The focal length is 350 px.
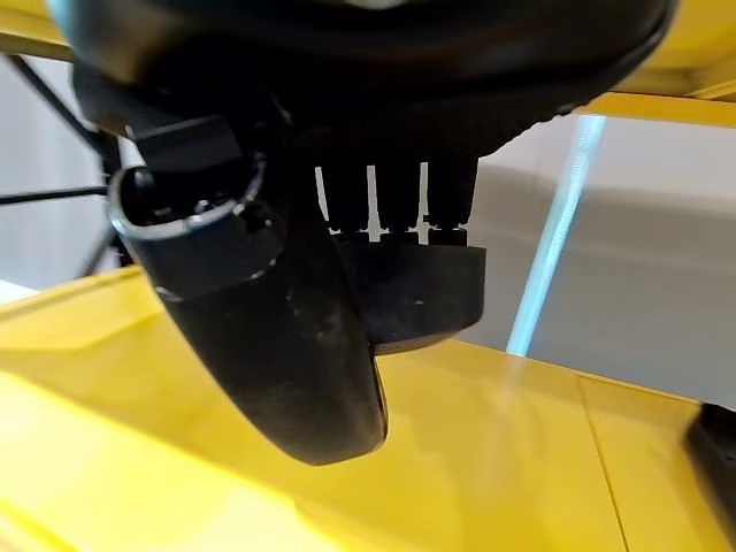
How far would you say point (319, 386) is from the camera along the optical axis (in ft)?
0.233

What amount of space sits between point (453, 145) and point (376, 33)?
0.027m

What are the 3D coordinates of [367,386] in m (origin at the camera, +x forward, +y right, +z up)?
(0.080, 0.000, -0.023)

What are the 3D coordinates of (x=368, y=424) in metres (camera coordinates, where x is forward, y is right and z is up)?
(0.084, 0.000, -0.033)

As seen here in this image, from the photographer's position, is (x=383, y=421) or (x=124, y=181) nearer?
(x=124, y=181)

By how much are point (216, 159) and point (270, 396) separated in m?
0.044

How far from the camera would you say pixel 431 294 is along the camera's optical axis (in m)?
0.091

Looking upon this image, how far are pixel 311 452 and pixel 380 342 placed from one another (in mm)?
31

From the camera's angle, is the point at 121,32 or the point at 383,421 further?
the point at 383,421

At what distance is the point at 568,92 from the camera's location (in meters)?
0.053

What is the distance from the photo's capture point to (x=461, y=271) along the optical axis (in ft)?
0.311

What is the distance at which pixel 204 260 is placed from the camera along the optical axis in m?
0.055

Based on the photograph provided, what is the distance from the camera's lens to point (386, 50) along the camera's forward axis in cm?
4.6

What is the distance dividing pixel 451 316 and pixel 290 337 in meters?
0.047

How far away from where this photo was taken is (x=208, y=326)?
61mm

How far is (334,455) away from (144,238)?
0.208 ft

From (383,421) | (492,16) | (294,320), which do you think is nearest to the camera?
(492,16)

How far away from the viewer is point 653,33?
0.045m

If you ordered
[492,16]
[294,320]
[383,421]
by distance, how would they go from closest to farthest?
[492,16]
[294,320]
[383,421]

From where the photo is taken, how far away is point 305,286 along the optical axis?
0.062 m

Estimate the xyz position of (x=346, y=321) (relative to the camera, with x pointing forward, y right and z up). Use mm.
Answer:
(70, -4, -7)

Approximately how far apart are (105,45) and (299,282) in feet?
0.136
